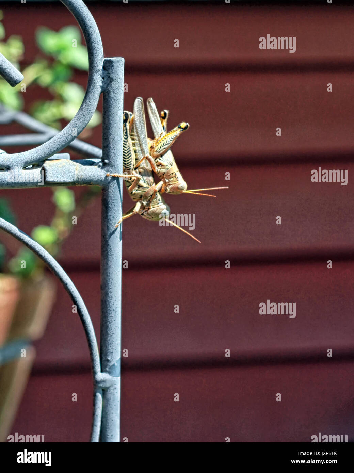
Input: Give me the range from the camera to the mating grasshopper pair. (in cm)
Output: 24.4 cm.
